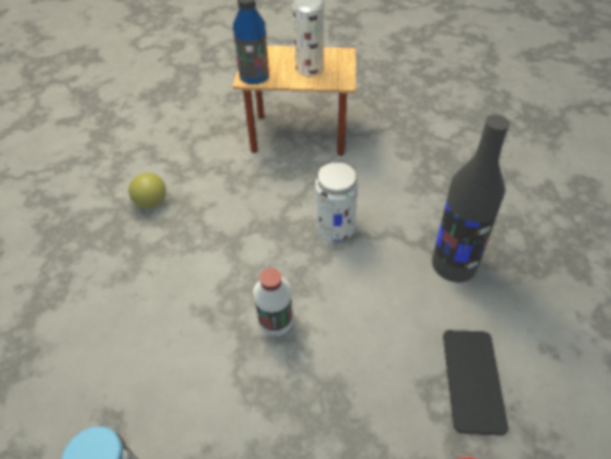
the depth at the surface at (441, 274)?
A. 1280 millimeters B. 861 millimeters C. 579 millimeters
B
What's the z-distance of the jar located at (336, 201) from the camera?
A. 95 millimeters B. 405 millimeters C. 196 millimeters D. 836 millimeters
D
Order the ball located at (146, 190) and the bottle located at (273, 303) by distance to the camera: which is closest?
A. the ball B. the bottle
B
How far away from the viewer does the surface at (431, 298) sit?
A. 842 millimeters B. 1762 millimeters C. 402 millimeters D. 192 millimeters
A
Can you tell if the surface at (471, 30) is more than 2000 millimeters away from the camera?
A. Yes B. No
B
